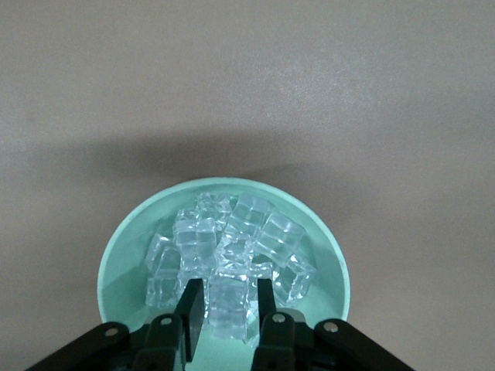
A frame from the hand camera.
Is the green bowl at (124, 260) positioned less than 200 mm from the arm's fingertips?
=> yep
